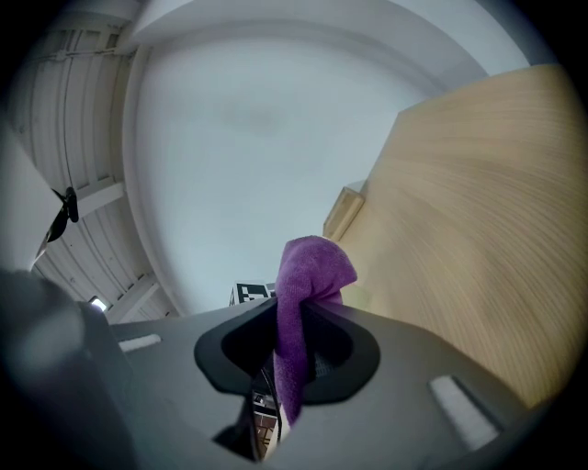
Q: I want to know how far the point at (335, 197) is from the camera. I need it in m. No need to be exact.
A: 0.63 meters
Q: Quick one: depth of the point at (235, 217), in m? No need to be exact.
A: 0.79 meters
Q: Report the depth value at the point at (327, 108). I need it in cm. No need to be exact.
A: 45 centimeters
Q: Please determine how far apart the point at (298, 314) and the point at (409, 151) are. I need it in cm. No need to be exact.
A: 48 centimeters
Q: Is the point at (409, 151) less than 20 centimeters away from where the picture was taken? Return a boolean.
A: False
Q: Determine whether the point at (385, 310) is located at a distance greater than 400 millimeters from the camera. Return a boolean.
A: False
